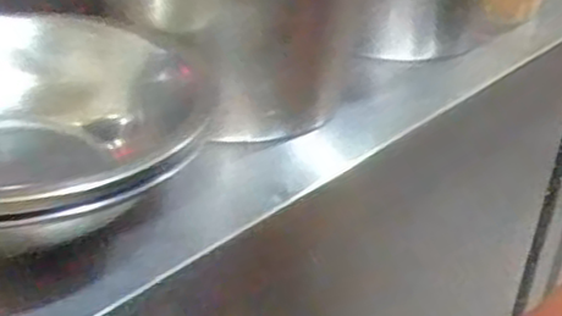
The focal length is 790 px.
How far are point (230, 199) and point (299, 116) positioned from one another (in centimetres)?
7.4

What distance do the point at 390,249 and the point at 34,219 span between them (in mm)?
576

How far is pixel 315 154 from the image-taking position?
390 mm

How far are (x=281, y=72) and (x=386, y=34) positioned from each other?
0.13 m

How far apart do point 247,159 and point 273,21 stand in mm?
67

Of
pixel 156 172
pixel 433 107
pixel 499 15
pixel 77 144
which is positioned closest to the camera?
pixel 156 172

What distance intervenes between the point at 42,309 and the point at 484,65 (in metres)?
0.33

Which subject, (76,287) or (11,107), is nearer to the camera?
(76,287)

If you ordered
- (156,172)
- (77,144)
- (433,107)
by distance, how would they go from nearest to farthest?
(156,172), (77,144), (433,107)

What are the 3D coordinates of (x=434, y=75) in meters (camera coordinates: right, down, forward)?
(0.092, -0.050, 0.489)

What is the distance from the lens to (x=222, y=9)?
0.36m

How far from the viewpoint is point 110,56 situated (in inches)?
14.38

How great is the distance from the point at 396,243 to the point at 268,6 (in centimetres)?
46.5

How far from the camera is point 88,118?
0.35 metres

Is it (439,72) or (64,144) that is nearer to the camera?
(64,144)

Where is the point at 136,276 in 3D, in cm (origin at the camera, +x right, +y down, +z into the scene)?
(-5.5, 4.5, 30.0)

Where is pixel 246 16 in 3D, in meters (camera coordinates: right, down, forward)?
(-0.016, -0.064, 0.358)

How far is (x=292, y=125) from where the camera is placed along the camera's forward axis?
1.322ft

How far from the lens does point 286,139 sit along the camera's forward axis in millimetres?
402

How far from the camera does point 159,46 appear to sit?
36.7 cm

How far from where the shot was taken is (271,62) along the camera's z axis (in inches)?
14.70

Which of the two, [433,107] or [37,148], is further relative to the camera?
[433,107]

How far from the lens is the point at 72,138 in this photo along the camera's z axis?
348 millimetres
